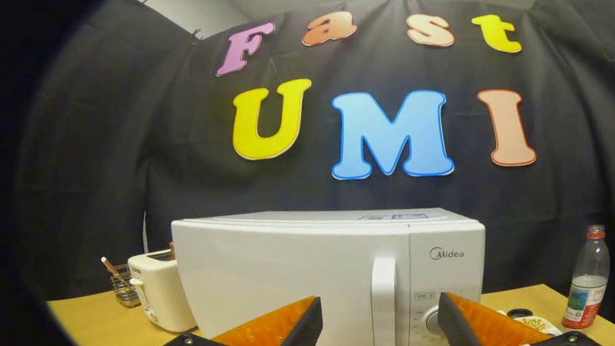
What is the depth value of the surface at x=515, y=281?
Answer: Approximately 43.1cm
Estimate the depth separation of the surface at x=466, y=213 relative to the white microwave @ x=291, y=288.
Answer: Approximately 31.3cm
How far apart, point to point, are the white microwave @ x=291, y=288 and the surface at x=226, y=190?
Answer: Approximately 63.9cm
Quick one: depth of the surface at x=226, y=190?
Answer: Approximately 80.5cm
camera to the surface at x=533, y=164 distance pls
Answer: Approximately 48.9cm
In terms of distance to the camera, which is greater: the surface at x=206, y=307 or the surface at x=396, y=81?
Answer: The surface at x=396, y=81
